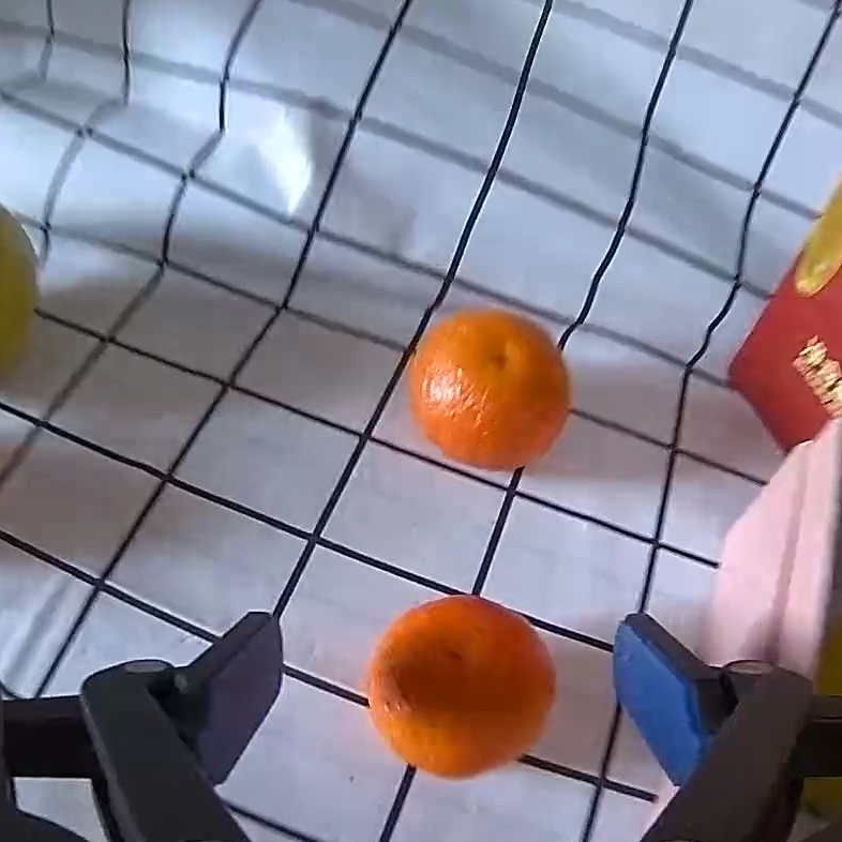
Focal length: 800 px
farther item, the mandarin near (x=492, y=396) vs the orange near (x=463, y=677) ... The mandarin.
distance the mandarin near (x=492, y=396) to the orange near (x=463, y=677) ... 8 cm.
the mandarin near (x=492, y=396) width estimate ... 5 cm.
the orange near (x=463, y=677) width ... 4 cm.
